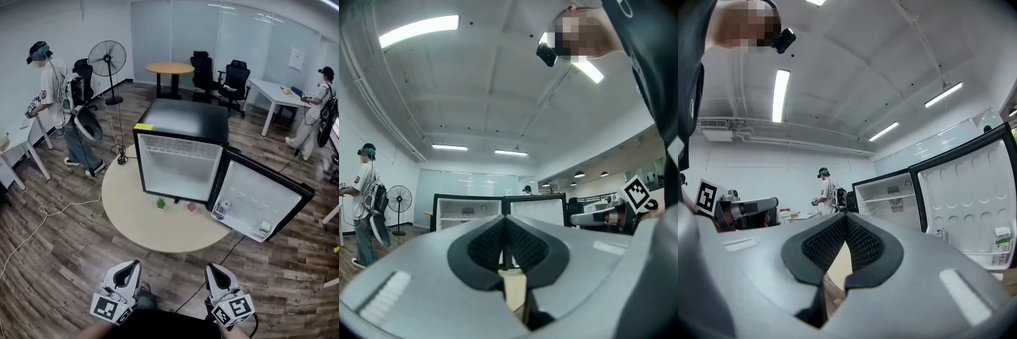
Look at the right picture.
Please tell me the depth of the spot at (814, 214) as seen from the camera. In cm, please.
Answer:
Maybe 222.2 cm.
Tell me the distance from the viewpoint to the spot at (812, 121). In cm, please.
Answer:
Close to 361.1 cm.
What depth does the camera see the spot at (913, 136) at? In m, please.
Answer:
The camera is 3.959 m from the spot at (913, 136).
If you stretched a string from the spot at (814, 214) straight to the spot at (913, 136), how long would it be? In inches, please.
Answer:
Close to 194.6 in.
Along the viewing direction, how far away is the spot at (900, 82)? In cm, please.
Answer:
Approximately 238.4 cm.
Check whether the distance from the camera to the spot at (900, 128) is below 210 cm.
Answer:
No
